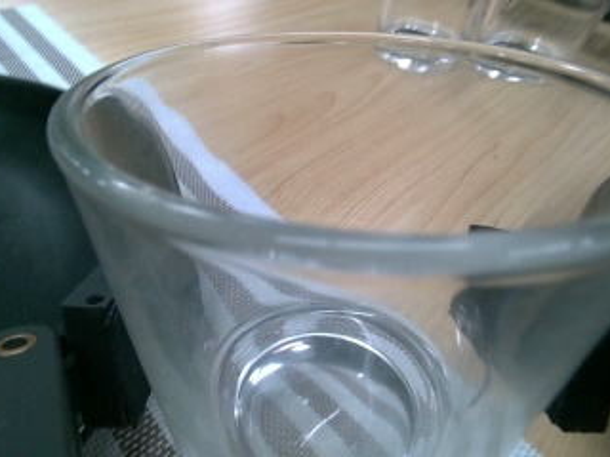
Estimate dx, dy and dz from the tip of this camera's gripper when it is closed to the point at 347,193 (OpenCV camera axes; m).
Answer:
(0.016, -0.024, 0.085)

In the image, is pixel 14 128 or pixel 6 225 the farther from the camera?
pixel 14 128

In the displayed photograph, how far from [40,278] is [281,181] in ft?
0.351

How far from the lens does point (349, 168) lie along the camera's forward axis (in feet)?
0.694

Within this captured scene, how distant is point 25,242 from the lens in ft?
0.478

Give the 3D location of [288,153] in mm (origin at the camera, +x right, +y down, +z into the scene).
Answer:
(-9, -39, 213)

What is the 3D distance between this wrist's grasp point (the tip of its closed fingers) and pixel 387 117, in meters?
0.159

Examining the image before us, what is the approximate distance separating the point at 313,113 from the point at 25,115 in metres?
0.145

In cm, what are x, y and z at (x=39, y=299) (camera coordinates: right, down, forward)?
(-8.8, 2.4, 13.3)

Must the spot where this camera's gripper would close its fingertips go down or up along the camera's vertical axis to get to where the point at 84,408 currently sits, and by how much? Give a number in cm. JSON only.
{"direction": "down", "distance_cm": 2.4}

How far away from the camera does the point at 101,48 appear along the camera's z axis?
0.858ft

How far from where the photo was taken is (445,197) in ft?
0.676

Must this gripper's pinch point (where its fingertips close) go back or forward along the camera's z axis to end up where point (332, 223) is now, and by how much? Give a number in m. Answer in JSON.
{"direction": "forward", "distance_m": 0.070}

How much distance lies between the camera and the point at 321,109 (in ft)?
0.801

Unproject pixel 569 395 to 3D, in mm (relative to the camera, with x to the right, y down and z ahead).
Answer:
(47, 30, 76)

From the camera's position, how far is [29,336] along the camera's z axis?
0.063 metres

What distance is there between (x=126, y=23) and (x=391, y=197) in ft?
0.765

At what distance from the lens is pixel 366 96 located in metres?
0.261

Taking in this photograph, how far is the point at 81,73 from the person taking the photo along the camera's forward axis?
0.239 meters

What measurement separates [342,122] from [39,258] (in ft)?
0.544

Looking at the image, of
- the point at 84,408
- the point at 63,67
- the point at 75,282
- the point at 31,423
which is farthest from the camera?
the point at 63,67

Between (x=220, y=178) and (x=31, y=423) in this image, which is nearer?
(x=31, y=423)

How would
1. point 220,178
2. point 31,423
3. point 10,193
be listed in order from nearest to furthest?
point 31,423, point 10,193, point 220,178

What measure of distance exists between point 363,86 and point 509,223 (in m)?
0.127

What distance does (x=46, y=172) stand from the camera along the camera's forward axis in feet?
0.547

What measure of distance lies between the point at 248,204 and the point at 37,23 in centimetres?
22.4

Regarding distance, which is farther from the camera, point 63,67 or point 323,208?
point 63,67
